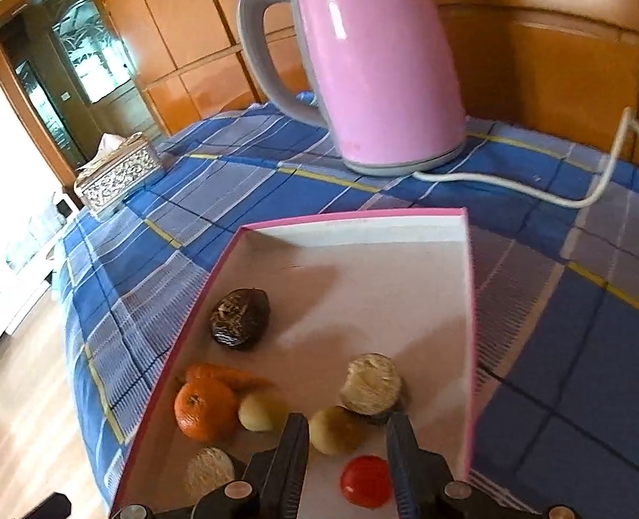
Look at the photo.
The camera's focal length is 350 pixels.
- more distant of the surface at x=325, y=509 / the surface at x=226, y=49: surface at x=226, y=49
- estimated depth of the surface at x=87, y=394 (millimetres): 267
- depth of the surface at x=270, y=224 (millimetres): 289
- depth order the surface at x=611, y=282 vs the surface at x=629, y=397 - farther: surface at x=611, y=282
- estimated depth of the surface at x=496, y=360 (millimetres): 174
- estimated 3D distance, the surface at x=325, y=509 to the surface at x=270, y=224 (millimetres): 215
